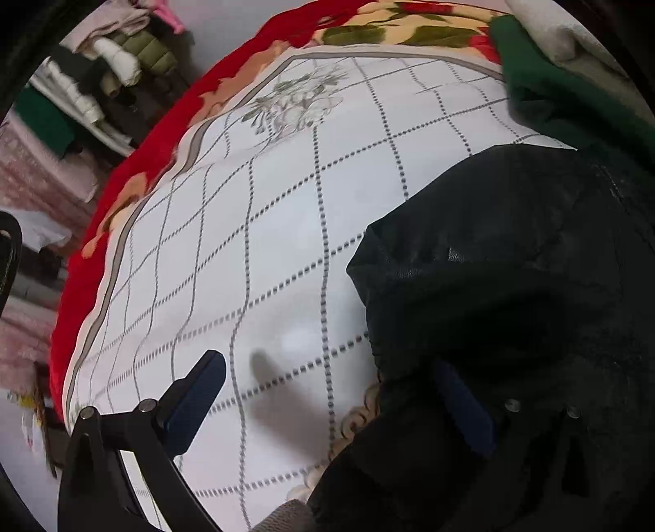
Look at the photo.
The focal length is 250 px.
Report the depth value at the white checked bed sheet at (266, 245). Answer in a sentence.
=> The camera is 5.3 inches from the white checked bed sheet at (266, 245).
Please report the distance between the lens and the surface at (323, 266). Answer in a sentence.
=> It's 4.7 inches away.
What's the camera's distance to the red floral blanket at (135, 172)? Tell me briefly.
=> Around 10.0 inches.
